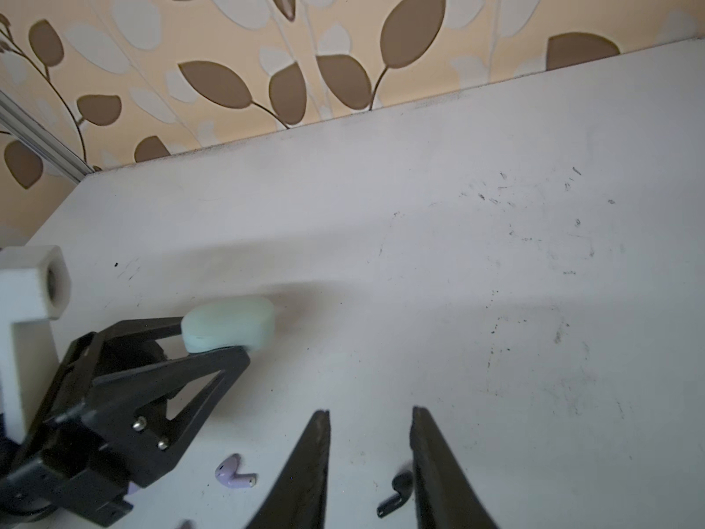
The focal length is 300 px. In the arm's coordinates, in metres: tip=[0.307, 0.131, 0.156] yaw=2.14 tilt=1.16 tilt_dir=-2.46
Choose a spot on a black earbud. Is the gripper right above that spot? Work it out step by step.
Black earbud: pixel (395, 497)
Going straight down, the gripper lands at: (421, 471)
Gap right in the image ≈ -0.019 m
Gap up in the image ≈ -0.013 m
Image right, in the arm's axes = (cos(yaw), sin(yaw)) = (cos(2.14), sin(2.14)) = (-0.539, 0.842)
Image up, in the arm's axes = (-sin(yaw), cos(yaw)) = (-0.842, -0.539)
Move = gap right × image right + gap up × image up = -0.019 × (-0.539, 0.842) + (-0.013) × (-0.842, -0.539) = (0.021, -0.009) m
New position = tip + move = (0.307, 0.131) + (0.021, -0.009) = (0.328, 0.122) m
Distance to move = √(0.021² + (-0.009)²) = 0.023 m
Lined up (within 0.02 m)? 0.023 ≥ 0.02, so no
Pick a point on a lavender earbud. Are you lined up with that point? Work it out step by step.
Lavender earbud: pixel (234, 476)
Going straight down, the gripper lands at: (421, 471)
Gap right in the image ≈ -0.146 m
Gap up in the image ≈ 0.002 m
Image right, in the arm's axes = (cos(yaw), sin(yaw)) = (cos(2.14), sin(2.14)) = (-0.539, 0.842)
Image up, in the arm's axes = (-sin(yaw), cos(yaw)) = (-0.842, -0.539)
Move = gap right × image right + gap up × image up = -0.146 × (-0.539, 0.842) + 0.002 × (-0.842, -0.539) = (0.077, -0.124) m
New position = tip + move = (0.307, 0.131) + (0.077, -0.124) = (0.384, 0.007) m
Distance to move = √(0.077² + (-0.124)²) = 0.146 m
Lined up (within 0.02 m)? 0.146 ≥ 0.02, so no
